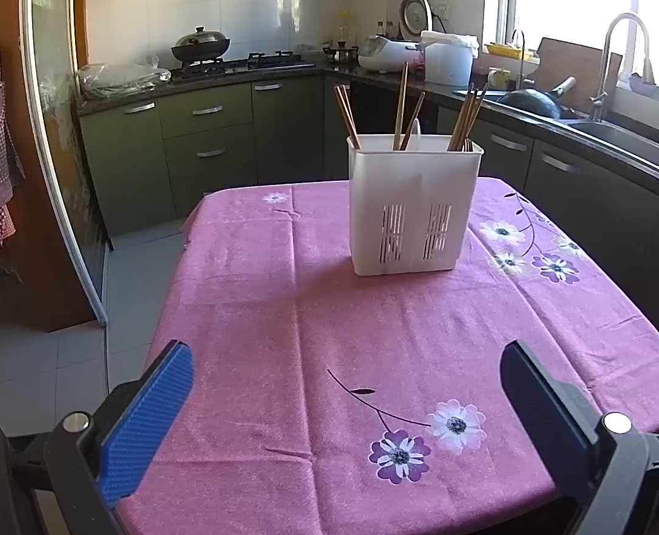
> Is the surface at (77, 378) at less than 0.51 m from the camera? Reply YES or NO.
NO
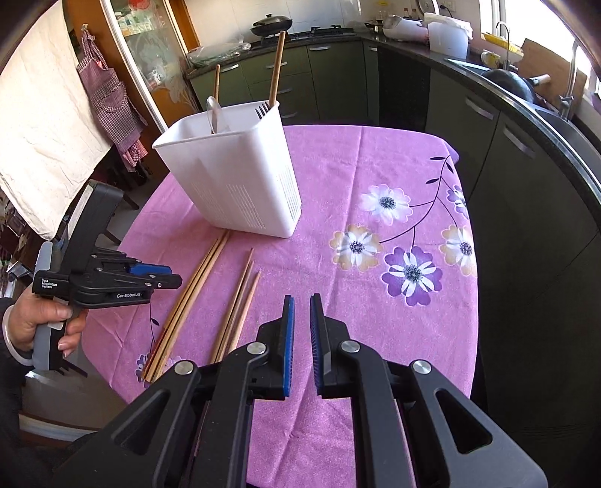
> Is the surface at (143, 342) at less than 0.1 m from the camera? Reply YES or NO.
NO
